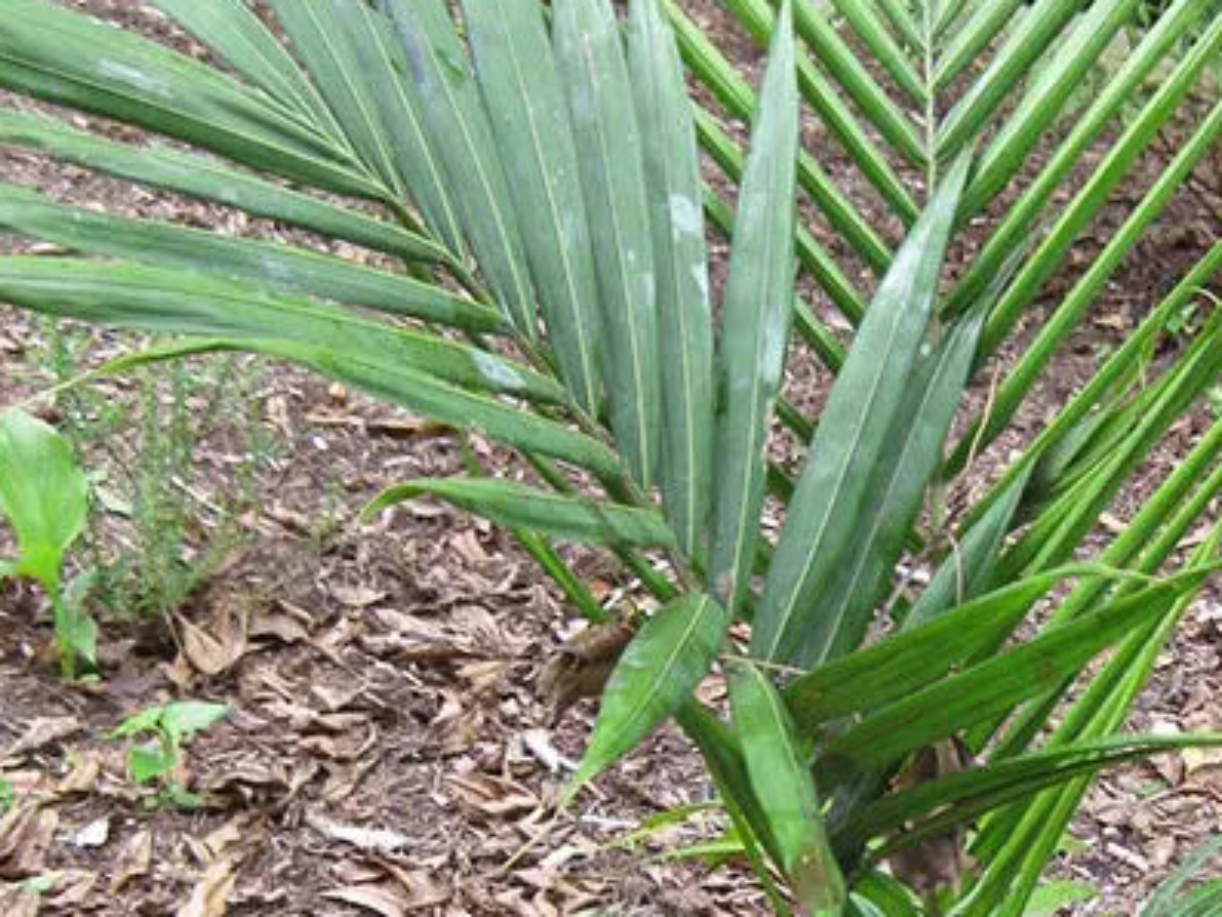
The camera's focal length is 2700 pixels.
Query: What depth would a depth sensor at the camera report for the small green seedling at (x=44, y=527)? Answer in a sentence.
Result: Looking through the camera, the small green seedling at (x=44, y=527) is about 1.76 meters away.
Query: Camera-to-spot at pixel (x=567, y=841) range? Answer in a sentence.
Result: Measured from the camera, the spot at pixel (x=567, y=841) is 1.89 meters away.
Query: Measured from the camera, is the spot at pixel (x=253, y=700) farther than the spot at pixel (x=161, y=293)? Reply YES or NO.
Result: YES
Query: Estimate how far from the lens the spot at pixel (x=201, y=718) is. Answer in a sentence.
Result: The camera is separated from the spot at pixel (x=201, y=718) by 1.87 meters.
